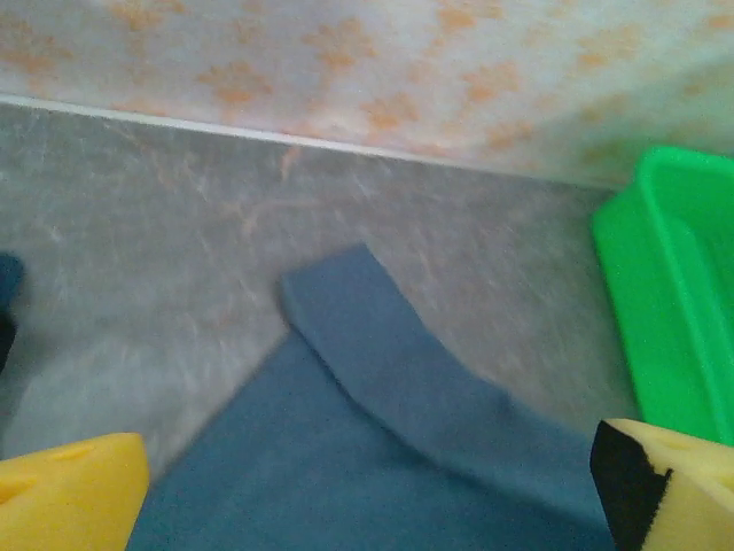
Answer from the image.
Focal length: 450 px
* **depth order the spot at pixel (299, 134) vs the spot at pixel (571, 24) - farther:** spot at pixel (299, 134)
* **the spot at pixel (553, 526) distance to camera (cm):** 39.1
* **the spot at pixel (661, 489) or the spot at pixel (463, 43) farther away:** spot at pixel (463, 43)
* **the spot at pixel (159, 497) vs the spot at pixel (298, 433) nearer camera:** spot at pixel (159, 497)
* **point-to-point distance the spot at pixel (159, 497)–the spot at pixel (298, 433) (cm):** 10.1
